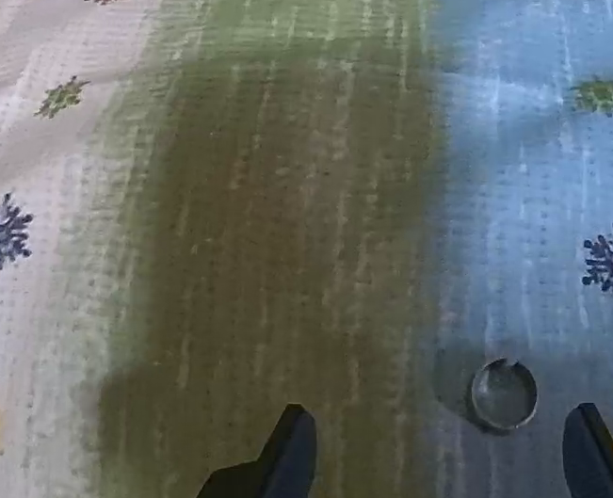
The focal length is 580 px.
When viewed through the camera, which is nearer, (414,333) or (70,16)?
(414,333)

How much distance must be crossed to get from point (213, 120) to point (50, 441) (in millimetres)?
106

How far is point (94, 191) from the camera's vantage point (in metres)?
0.17

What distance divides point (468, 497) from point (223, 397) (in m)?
0.07

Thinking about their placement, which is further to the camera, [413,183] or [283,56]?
[283,56]

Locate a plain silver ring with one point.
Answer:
(502, 396)

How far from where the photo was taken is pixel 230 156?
0.17 meters

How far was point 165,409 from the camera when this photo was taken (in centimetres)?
14.6

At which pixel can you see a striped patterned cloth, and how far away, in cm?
[333,32], 19.0 cm

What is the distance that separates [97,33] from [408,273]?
0.15 m

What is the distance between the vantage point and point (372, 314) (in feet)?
0.50

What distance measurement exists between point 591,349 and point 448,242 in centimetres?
5.0

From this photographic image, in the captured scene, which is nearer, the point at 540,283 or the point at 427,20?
the point at 540,283

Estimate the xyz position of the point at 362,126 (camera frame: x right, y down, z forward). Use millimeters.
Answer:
(16, -37, 174)

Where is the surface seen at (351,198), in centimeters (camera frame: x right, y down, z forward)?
(1.3, -1.5, 16.5)

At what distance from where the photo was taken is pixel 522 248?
154mm

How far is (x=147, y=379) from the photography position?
5.86 inches

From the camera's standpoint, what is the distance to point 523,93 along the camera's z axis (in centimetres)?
17.2

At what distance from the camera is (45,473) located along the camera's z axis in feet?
0.47
